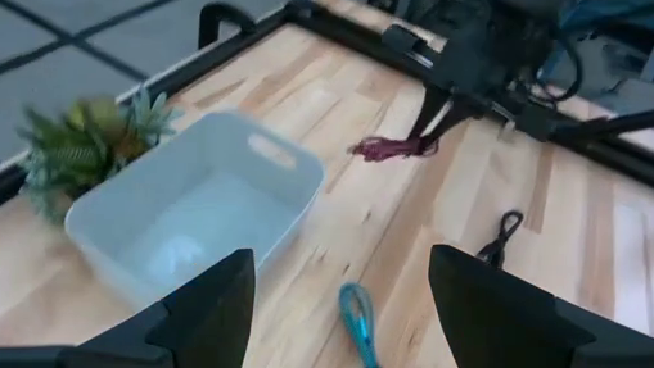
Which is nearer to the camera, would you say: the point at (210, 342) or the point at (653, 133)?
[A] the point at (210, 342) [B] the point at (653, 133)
A

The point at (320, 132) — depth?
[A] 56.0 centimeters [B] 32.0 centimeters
A

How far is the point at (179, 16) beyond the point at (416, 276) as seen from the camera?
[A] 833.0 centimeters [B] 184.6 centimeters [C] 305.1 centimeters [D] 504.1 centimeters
B

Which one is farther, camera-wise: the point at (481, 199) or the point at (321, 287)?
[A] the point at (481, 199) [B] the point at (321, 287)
A

